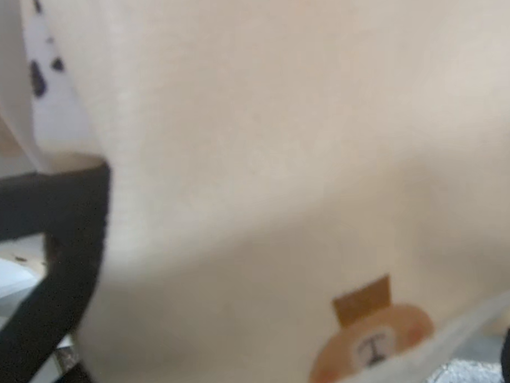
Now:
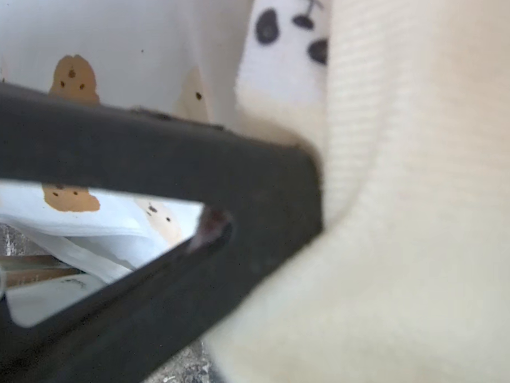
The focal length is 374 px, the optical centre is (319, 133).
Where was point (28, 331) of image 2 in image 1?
moved
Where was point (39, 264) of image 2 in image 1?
out of view
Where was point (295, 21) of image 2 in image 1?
moved
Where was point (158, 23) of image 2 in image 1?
out of view
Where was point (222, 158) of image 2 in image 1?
moved
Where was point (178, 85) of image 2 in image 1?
out of view
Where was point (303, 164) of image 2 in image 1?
moved
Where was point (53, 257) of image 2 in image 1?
out of view
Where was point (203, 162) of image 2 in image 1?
moved
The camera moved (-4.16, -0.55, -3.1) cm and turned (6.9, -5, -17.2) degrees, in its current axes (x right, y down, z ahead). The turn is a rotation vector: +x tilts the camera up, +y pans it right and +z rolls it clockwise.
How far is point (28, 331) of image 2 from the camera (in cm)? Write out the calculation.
Match in image 1: it moved, so can't triangulate
Depth by eye ~ 6.6 cm
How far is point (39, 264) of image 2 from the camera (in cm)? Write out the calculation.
Match in image 1: out of view, so can't triangulate
Depth by eye ~ 27.3 cm
